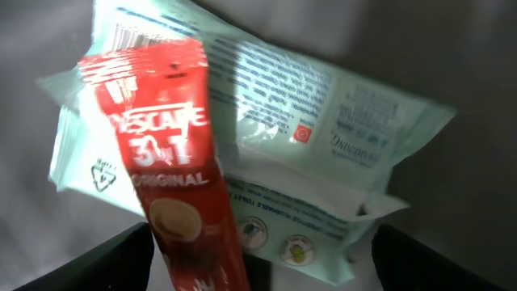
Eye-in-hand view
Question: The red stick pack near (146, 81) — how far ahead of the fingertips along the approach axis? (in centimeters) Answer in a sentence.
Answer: For the fingertips to be even with the red stick pack near (146, 81), the arm must advance 0.5 cm.

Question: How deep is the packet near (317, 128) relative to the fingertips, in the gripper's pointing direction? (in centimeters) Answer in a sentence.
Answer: The gripper's remaining advance to be level with the packet near (317, 128) is 1.4 cm.

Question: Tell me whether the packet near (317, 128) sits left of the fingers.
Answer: Nope.

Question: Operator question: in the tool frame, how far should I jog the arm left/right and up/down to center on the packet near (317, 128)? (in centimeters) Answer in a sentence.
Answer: The sideways and vertical offset from the gripper's axis to the packet near (317, 128) is 2.0 cm to the right and 3.8 cm up.

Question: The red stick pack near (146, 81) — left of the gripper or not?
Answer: Yep.

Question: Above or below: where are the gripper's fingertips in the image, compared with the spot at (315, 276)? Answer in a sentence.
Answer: The gripper's fingertips appear above the spot at (315, 276) in the image.

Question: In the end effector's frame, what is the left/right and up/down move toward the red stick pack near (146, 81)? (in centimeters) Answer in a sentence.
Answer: Aligning the claw with the red stick pack near (146, 81) in the end effector's frame takes 3.2 cm to the left and 5.6 cm up.

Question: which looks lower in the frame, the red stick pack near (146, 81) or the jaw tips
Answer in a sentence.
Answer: The jaw tips are lower in the frame.

